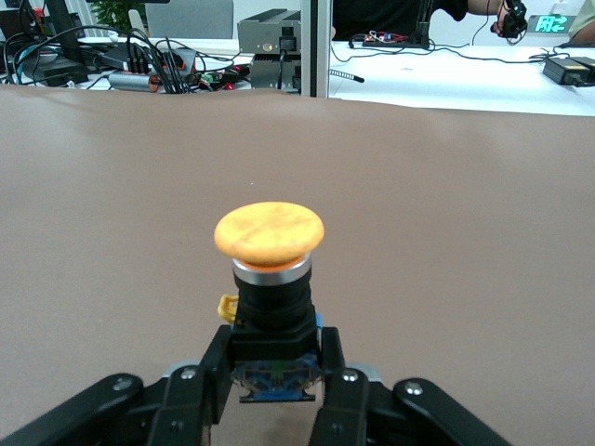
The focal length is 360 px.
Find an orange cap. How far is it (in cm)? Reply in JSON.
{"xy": [270, 230], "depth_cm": 13.0}
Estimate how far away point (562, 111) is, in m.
0.563
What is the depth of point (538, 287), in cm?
24.4
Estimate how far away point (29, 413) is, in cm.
17.7
